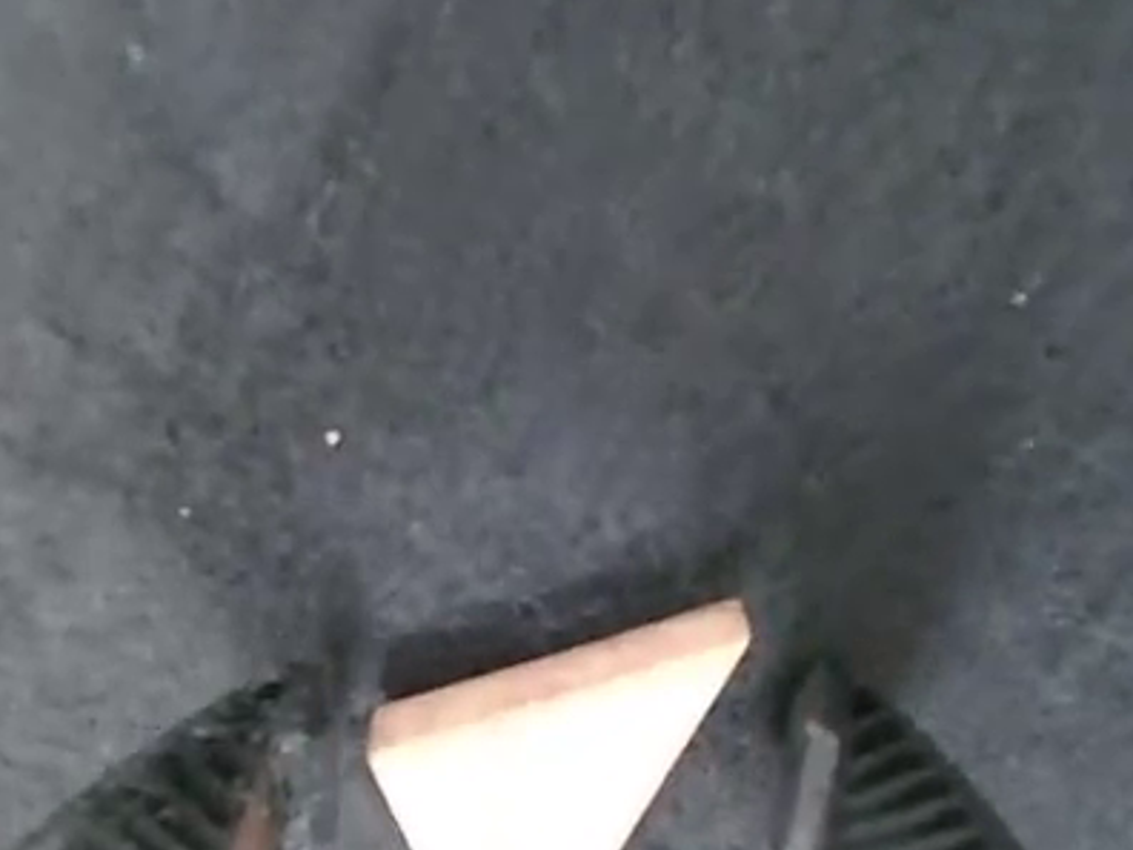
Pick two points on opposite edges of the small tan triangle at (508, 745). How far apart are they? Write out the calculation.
True size ≈ 2.2 cm
Edge pixels: (427, 694), (635, 825)
Apparent size = √((635 - 427)² + (825 - 694)²) = 246 px
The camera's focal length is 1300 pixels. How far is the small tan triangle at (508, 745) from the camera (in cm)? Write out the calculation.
Distance = focal length · true size / apparent size = 1300 · 2.2 / 246 = 11.6 cm
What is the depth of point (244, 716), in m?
0.113
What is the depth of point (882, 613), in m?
0.112
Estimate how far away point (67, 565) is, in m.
0.118
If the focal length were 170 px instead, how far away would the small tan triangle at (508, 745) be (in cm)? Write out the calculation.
Distance = focal length · true size / apparent size = 170 · 2.2 / 246 = 1.5 cm
